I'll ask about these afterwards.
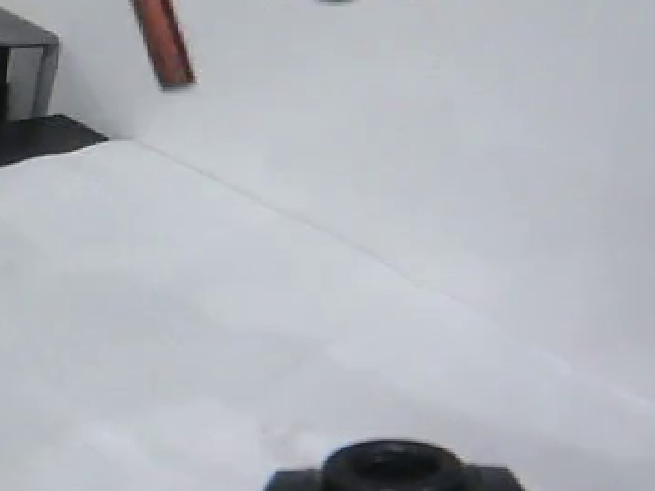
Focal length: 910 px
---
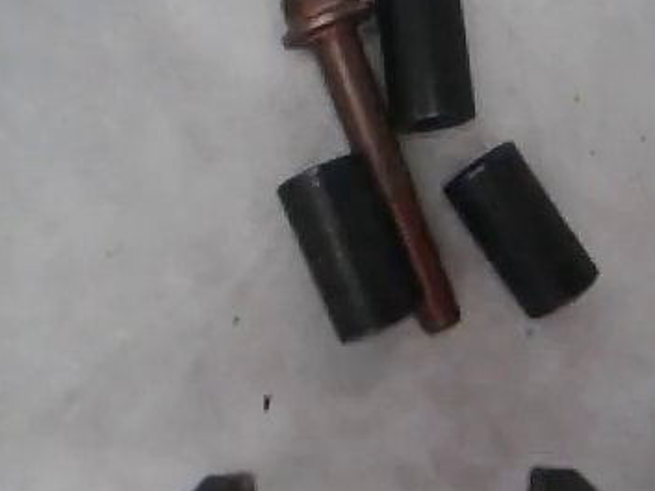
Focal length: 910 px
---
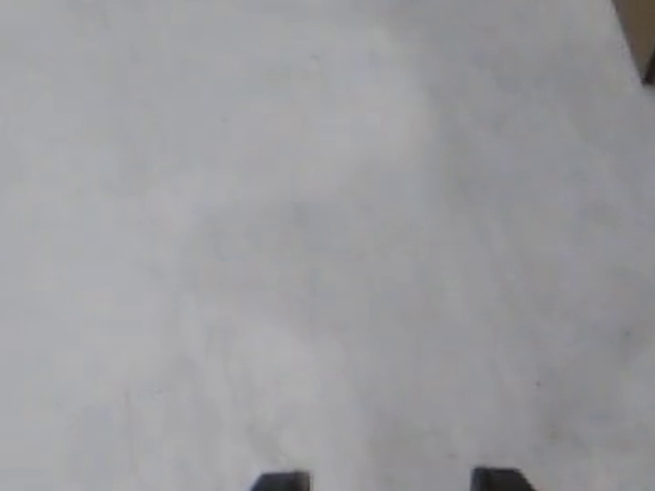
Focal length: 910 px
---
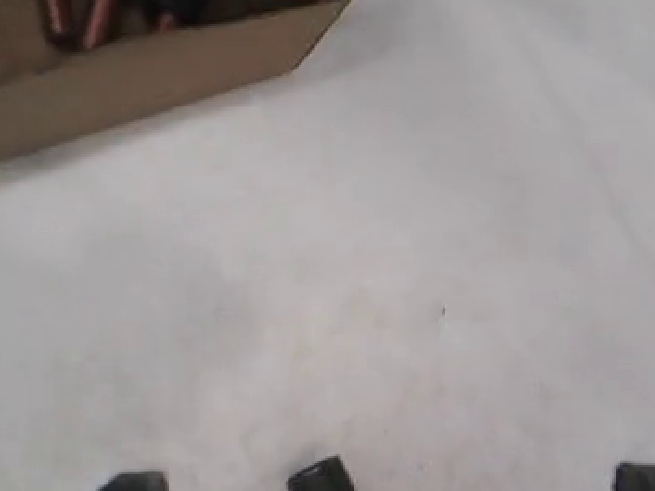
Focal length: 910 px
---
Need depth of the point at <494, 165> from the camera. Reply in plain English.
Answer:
The camera is 15 inches from the point at <494, 165>.
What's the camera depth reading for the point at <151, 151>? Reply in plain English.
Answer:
It's 12 inches away.
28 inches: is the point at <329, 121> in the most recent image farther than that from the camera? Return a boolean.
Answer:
false
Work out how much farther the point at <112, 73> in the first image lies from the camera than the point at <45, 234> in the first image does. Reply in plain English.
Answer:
Depth difference is 9 inches.
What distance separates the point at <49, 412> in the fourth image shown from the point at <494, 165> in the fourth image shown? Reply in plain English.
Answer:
Approximately 8 inches.
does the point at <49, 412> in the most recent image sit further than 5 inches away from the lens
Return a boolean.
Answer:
true
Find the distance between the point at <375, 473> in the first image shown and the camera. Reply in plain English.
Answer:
4 inches or so.
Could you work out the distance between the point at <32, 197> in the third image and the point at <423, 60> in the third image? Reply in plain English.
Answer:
It comes to 5 inches.
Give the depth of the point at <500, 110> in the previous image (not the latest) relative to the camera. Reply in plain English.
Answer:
12 inches, roughly.
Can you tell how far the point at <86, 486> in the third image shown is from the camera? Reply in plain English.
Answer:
The point at <86, 486> in the third image shown sits about 11 inches away.
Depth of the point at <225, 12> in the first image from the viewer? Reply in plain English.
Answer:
Around 32 inches.
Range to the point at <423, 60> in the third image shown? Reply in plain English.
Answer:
Roughly 12 inches.
